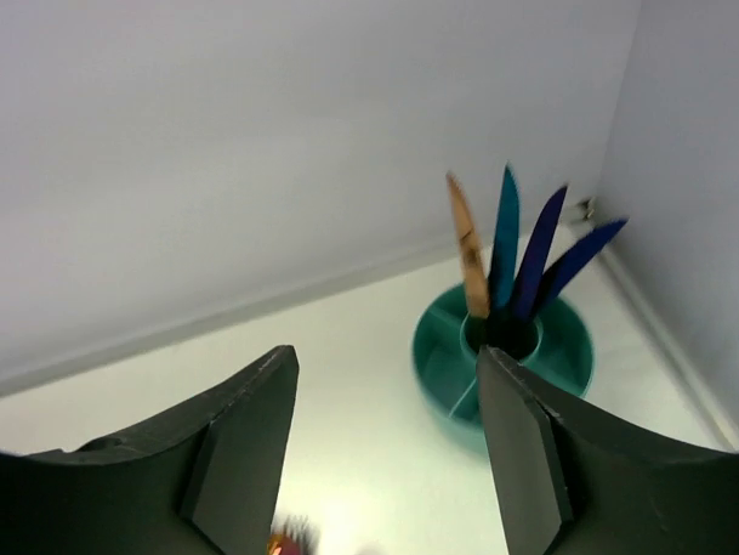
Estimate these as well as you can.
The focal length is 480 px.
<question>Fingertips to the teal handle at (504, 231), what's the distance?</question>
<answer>about 22.8cm</answer>
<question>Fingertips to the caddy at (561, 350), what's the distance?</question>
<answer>about 31.6cm</answer>
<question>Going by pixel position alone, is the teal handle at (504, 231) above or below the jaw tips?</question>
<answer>above</answer>
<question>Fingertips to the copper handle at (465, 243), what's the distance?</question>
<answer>about 21.1cm</answer>
